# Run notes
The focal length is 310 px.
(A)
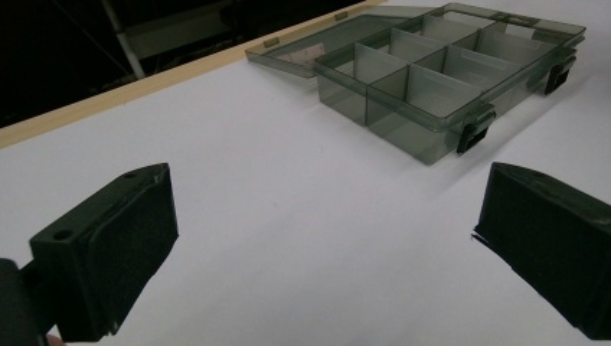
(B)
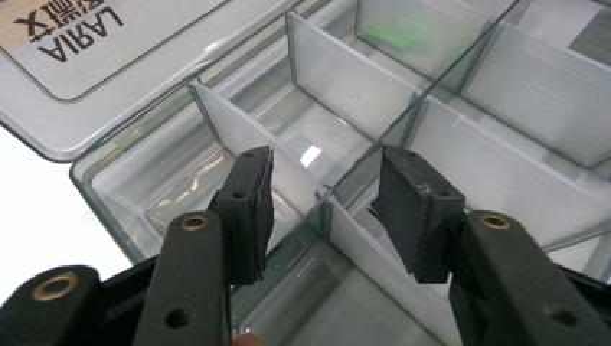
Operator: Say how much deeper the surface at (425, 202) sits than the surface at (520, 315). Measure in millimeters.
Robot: around 21 mm
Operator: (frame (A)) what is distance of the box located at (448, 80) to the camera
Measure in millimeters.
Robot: around 228 mm
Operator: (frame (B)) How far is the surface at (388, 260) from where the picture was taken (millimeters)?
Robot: around 85 mm
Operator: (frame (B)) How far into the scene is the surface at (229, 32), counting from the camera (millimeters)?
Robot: around 182 mm
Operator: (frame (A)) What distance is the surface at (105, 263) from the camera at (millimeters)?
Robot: around 60 mm
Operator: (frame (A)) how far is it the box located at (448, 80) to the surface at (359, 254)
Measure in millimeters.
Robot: around 146 mm
